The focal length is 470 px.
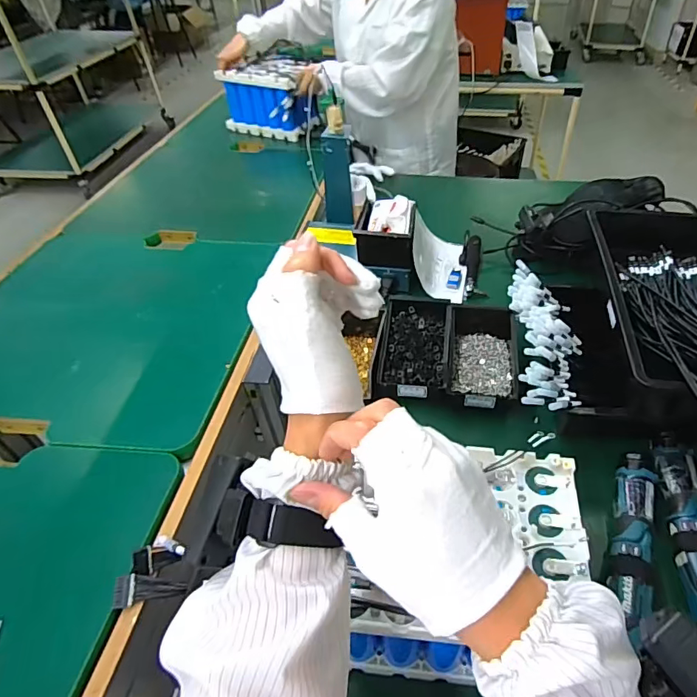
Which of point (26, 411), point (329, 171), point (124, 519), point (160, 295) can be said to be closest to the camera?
point (124, 519)

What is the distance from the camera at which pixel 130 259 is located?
38.31 inches

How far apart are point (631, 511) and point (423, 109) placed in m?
1.07

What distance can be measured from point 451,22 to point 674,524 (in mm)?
1166

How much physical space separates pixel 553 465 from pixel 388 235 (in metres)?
0.50

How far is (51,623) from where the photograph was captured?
0.53 meters

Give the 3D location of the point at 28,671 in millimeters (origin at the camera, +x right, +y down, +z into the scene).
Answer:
(-290, 300, 486)

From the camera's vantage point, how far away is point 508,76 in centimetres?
185.9

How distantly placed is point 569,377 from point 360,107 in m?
0.94

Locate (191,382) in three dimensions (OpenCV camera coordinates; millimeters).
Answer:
(-244, 54, 806)

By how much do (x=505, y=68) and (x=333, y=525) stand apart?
2.18 m

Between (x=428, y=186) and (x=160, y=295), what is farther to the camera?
(x=428, y=186)

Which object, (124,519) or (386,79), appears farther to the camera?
(386,79)

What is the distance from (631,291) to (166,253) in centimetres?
86.3

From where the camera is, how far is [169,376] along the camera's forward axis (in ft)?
2.63

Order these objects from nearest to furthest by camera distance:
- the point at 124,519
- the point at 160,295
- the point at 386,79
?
the point at 124,519 < the point at 160,295 < the point at 386,79

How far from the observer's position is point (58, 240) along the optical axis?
3.477 ft

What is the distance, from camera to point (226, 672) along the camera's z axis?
258 mm

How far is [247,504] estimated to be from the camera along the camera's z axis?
304 mm

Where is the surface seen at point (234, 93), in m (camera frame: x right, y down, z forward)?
(-0.302, -0.710, 1.369)

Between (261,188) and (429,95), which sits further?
(261,188)

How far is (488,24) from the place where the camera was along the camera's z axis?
1803mm

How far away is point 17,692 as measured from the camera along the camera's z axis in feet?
1.56
